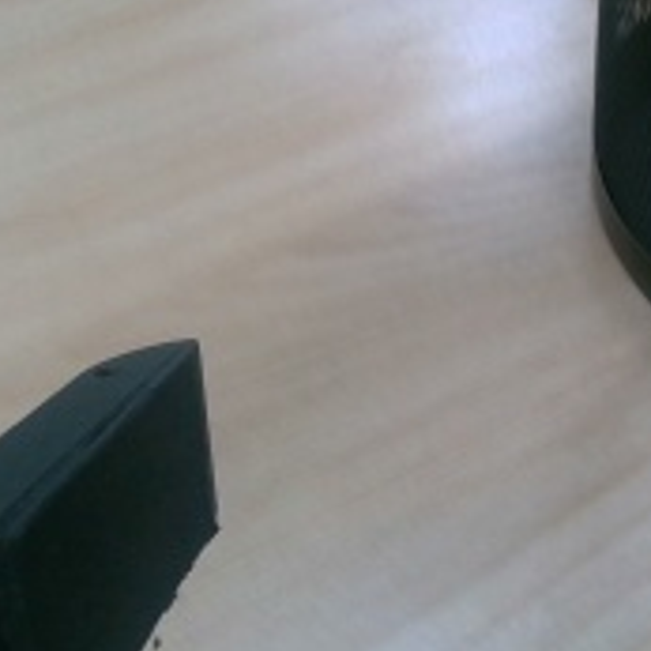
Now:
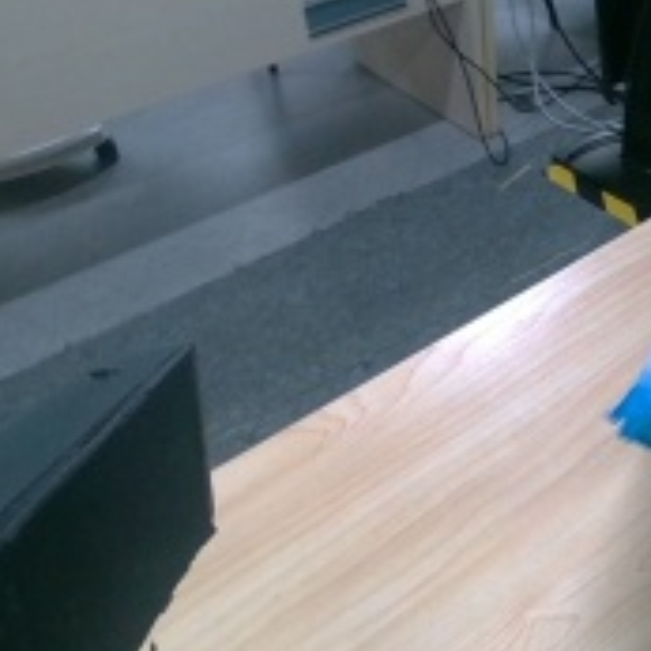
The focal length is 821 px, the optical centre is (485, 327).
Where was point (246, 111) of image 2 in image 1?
out of view
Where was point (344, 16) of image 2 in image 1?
out of view
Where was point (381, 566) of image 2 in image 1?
[218, 1]
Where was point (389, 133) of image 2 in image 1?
out of view
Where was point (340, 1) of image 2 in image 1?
out of view
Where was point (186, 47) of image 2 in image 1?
out of view
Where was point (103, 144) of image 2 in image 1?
out of view
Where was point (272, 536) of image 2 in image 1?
out of view
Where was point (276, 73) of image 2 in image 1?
out of view
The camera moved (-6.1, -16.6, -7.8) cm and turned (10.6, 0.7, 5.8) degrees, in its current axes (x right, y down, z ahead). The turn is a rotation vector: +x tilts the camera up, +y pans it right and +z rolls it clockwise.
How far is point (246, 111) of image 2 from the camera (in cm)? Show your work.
Same point in image 1: out of view, so can't triangulate
Depth ≈ 199.7 cm
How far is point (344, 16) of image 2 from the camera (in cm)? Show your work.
Same point in image 1: out of view, so can't triangulate
Depth ≈ 149.8 cm
